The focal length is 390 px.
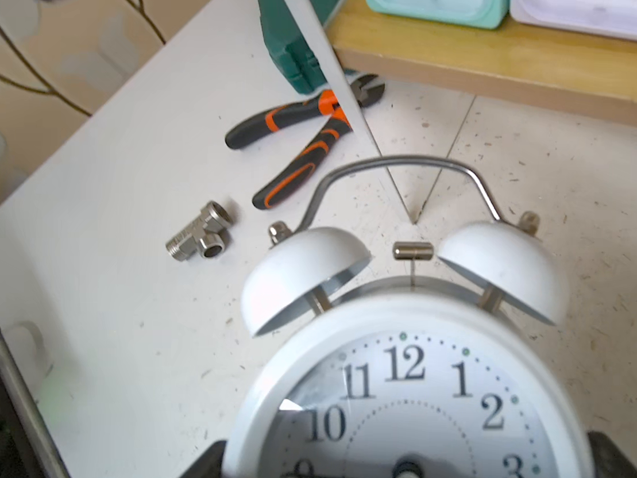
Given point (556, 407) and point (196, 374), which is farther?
point (196, 374)

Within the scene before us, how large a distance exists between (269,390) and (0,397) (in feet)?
1.32

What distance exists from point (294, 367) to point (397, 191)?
22.6cm

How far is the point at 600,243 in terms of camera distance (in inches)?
9.02

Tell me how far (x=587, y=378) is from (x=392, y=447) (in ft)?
0.67

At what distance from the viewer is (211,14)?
52.2 centimetres

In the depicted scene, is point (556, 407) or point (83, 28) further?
point (83, 28)

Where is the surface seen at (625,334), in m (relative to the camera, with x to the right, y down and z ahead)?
(0.189, 0.055, 0.204)

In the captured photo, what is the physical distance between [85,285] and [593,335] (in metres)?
0.43

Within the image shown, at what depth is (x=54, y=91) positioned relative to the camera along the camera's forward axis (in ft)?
1.82

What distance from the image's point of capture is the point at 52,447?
0.35 meters

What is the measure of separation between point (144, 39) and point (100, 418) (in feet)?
1.49

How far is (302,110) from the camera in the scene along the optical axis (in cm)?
37.0

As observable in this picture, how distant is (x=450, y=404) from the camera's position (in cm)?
7.0

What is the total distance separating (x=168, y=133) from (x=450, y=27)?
1.229 ft

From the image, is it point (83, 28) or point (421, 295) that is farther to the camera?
point (83, 28)

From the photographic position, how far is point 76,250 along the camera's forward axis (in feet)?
1.43

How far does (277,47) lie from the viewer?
0.36 metres

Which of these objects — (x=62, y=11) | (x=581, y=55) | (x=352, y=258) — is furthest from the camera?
(x=62, y=11)

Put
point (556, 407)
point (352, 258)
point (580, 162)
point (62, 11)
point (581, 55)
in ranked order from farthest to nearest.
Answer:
point (62, 11) > point (580, 162) > point (581, 55) > point (352, 258) > point (556, 407)

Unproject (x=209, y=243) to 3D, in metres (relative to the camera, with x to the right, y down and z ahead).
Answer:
(-0.086, 0.004, 0.353)

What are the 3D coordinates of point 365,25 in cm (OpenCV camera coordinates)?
(2.1, -8.5, 16.5)

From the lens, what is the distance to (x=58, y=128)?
577 millimetres
